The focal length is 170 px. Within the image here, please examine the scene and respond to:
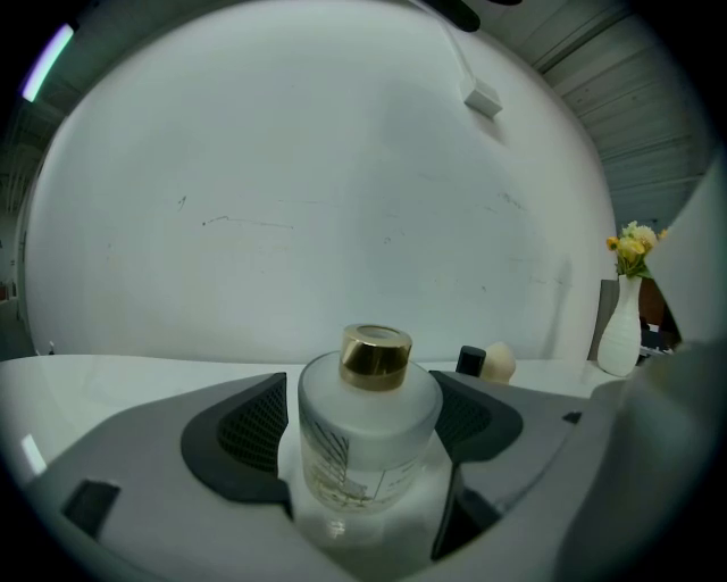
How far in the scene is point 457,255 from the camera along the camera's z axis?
0.245 metres

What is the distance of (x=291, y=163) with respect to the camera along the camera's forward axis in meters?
0.193

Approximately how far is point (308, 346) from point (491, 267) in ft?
1.059

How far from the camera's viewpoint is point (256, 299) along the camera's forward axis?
0.664ft

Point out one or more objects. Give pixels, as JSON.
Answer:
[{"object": "gold cap", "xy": [375, 359]}]

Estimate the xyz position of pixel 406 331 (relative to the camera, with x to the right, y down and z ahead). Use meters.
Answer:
(0.062, 0.059, 0.241)

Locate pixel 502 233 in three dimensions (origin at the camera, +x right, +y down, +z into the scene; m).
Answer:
(0.260, -0.106, 0.260)

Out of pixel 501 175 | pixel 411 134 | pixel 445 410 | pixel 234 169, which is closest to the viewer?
pixel 445 410

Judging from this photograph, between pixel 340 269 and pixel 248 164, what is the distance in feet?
0.670

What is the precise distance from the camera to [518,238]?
0.270 metres

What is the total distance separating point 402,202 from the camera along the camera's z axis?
0.224 m

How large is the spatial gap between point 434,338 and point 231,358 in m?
0.305

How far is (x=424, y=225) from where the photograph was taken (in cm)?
23.2

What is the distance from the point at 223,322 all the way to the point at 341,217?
21.6cm

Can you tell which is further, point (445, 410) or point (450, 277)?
point (450, 277)

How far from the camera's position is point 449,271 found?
245mm

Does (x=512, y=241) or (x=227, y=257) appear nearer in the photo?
(x=227, y=257)

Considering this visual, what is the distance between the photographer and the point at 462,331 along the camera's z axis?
10.22 inches
